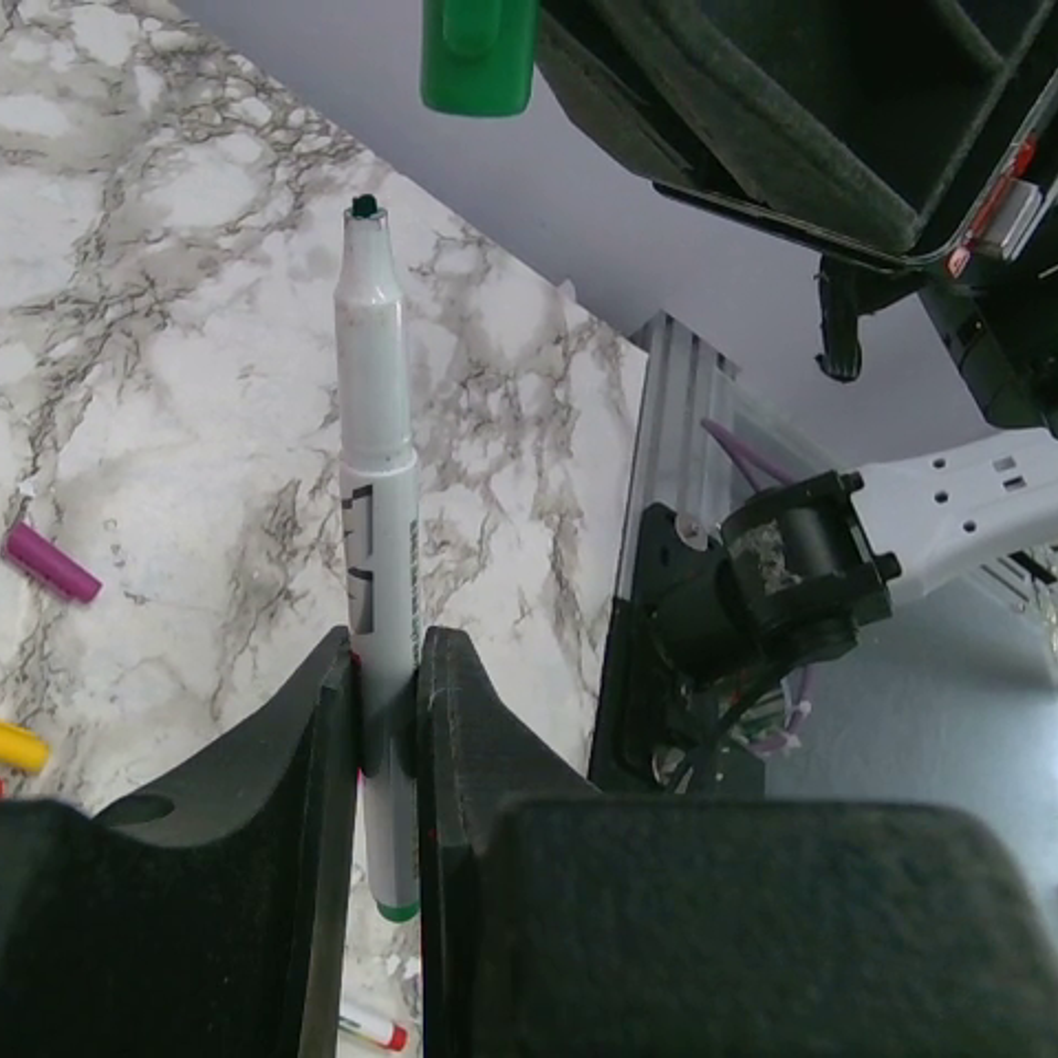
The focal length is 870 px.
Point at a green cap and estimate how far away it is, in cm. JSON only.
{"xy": [479, 42], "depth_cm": 7.7}
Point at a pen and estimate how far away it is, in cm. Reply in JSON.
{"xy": [375, 461], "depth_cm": 10.4}
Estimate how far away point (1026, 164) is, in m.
0.12
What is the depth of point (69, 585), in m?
0.35
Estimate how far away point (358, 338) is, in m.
0.10
